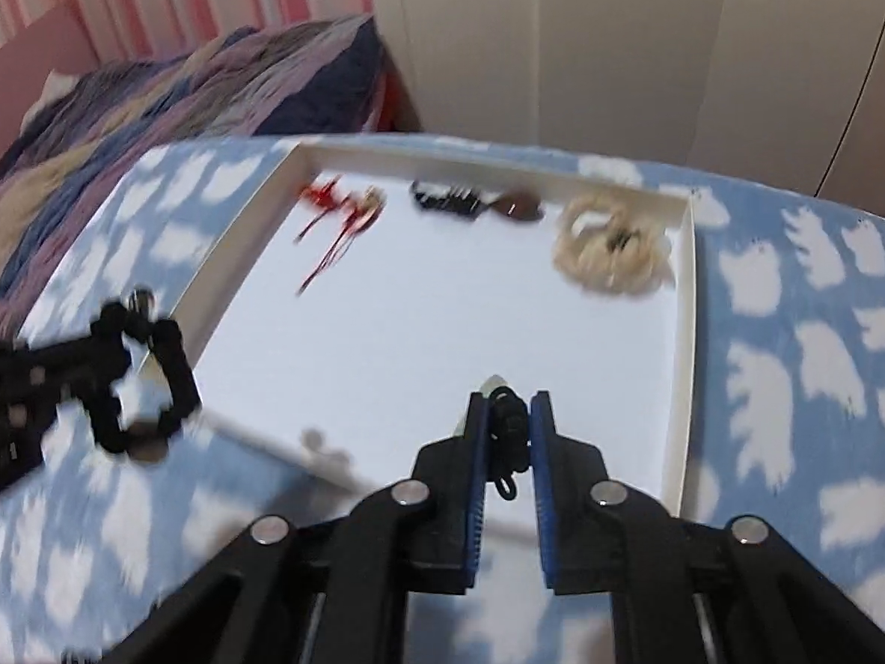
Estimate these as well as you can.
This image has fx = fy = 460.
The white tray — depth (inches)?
10.6

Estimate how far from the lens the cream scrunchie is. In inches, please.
11.6

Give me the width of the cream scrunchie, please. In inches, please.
3.4

